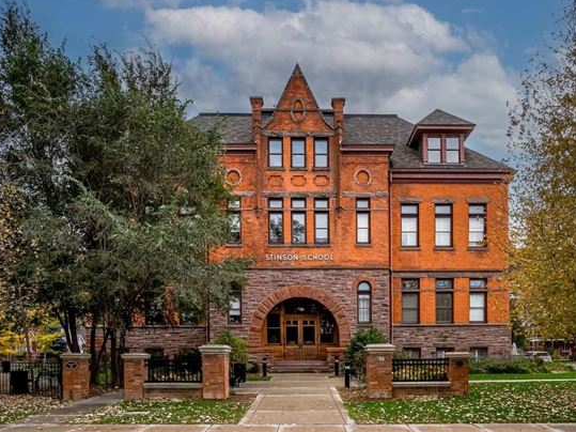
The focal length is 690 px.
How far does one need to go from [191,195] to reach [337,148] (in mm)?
11590

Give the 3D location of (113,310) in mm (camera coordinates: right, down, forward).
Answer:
(-5914, 3212, 23326)

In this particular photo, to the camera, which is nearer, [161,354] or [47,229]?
[47,229]

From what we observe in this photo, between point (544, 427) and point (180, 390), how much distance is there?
10.3 meters

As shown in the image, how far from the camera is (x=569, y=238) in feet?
59.3

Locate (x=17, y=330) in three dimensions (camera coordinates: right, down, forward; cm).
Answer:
(-1100, 468, 2797)

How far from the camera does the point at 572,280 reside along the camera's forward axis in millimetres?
18106

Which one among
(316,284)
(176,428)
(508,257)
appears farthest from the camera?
(316,284)

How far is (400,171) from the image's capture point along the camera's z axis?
115 ft

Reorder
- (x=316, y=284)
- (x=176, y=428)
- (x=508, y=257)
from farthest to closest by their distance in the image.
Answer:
1. (x=316, y=284)
2. (x=508, y=257)
3. (x=176, y=428)

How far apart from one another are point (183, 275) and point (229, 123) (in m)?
16.4

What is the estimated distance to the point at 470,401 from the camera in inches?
759

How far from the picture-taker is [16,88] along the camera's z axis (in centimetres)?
2281

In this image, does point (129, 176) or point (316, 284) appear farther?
point (316, 284)

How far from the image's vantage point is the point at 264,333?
35.3 m

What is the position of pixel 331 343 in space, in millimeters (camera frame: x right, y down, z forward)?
(2240, 6522, 35034)

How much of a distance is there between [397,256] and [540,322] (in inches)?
648

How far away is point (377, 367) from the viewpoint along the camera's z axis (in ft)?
65.5

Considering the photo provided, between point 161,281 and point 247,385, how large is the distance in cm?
549

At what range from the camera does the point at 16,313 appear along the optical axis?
2267 cm

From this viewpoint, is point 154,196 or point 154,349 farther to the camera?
point 154,349

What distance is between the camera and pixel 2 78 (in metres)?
23.4

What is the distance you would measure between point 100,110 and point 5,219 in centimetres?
467
